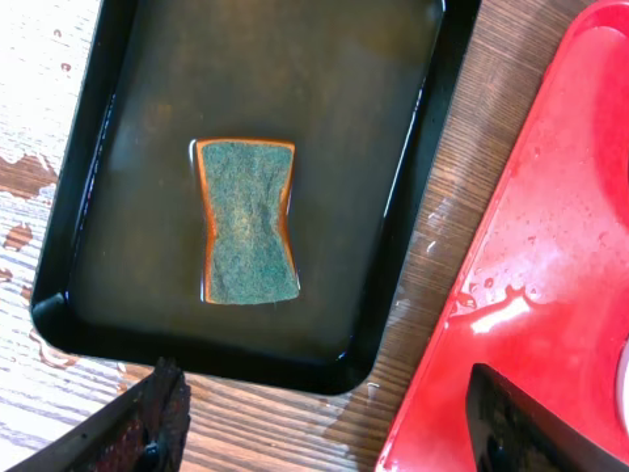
Input: What distance separates the spot at pixel column 257, row 97 from the camera?
Output: 10.0 inches.
Input: Which is further off, the spot at pixel column 155, row 361 or the spot at pixel column 147, row 447?
Output: The spot at pixel column 155, row 361.
Input: Farther one, the spot at pixel column 253, row 272 or the spot at pixel column 545, row 117?
Output: The spot at pixel column 545, row 117.
